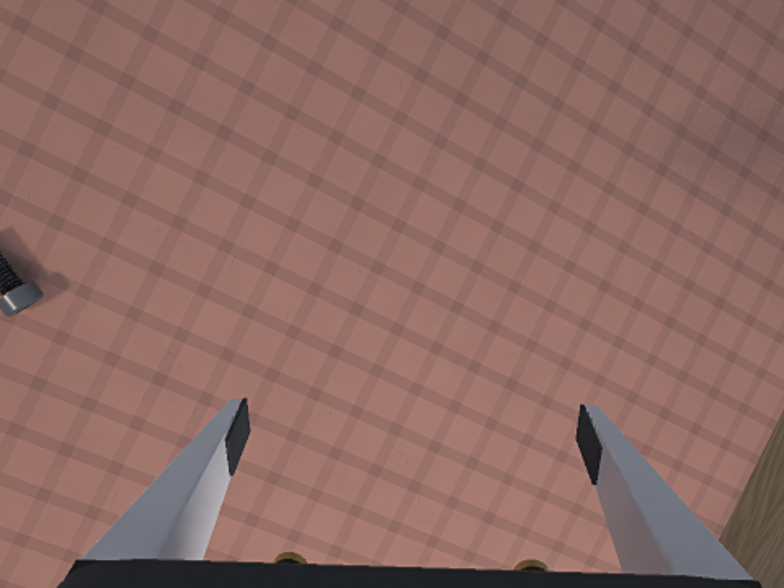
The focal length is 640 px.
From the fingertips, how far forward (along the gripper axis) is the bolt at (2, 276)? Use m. 0.219 metres
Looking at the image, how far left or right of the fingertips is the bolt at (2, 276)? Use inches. left by 9.7 inches
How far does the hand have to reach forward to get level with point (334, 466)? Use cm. 24.4 centimetres
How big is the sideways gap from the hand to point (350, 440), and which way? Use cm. left by 4.3 centimetres
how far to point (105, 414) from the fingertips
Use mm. 338 millimetres
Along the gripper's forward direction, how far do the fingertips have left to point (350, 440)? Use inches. 9.9 inches
